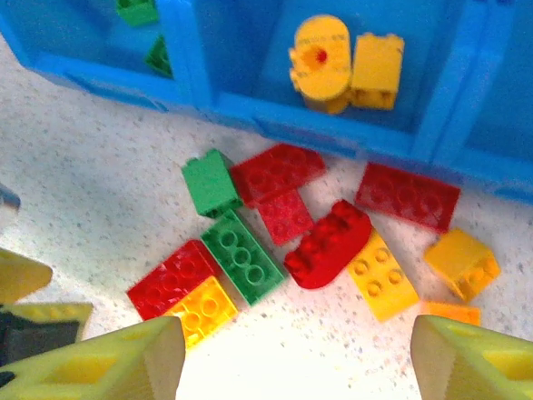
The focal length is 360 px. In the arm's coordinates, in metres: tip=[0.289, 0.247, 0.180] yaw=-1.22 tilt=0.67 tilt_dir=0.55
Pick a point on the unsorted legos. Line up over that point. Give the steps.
Unsorted legos: pixel (300, 226)
Where the gripper would land: (333, 296)
Gap right in the image ≈ -0.020 m
Gap up in the image ≈ 0.049 m
Image right, in the arm's axes = (cos(yaw), sin(yaw)) = (cos(-1.22), sin(-1.22)) = (0.344, -0.939)
Image up, in the arm's axes = (-sin(yaw), cos(yaw)) = (0.939, 0.344)
Move = gap right · image right + gap up · image up = -0.020 · (0.344, -0.939) + 0.049 · (0.939, 0.344) = (0.039, 0.036) m
Goal = tip + move = (0.289, 0.247) + (0.039, 0.036) = (0.328, 0.283) m
Distance to move = √(0.039² + 0.036²) = 0.053 m
Lined up to begin with (within 0.02 m)? 0.053 ≥ 0.02, so no
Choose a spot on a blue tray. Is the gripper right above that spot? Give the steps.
Blue tray: pixel (300, 131)
Where the gripper would land: (333, 296)
Gap right in the image ≈ -0.015 m
Gap up in the image ≈ 0.107 m
Image right, in the arm's axes = (cos(yaw), sin(yaw)) = (cos(-1.22), sin(-1.22)) = (0.344, -0.939)
Image up, in the arm's axes = (-sin(yaw), cos(yaw)) = (0.939, 0.344)
Move = gap right · image right + gap up · image up = -0.015 · (0.344, -0.939) + 0.107 · (0.939, 0.344) = (0.095, 0.051) m
Goal = tip + move = (0.289, 0.247) + (0.095, 0.051) = (0.384, 0.298) m
Distance to move = √(0.095² + 0.051²) = 0.108 m
Lined up (within 0.02 m)? 0.108 ≥ 0.02, so no
